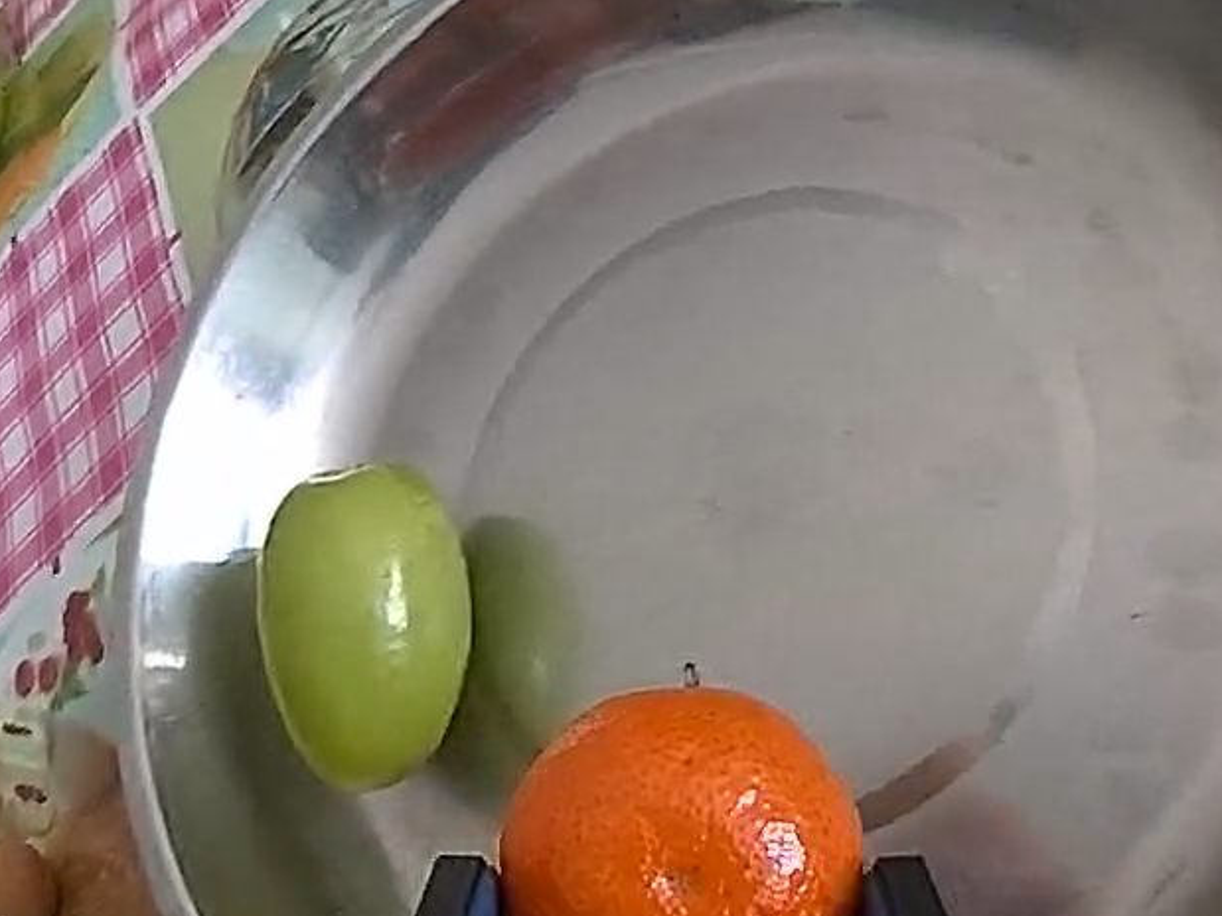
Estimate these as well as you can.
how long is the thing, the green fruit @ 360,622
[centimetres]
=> Approximately 5.3 centimetres
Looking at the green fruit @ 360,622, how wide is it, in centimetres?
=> Approximately 3.6 centimetres
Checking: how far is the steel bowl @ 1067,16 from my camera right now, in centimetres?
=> Approximately 17.7 centimetres
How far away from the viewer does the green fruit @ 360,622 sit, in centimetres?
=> Approximately 18.9 centimetres
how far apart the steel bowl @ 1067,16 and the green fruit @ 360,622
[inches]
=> Approximately 6.0 inches
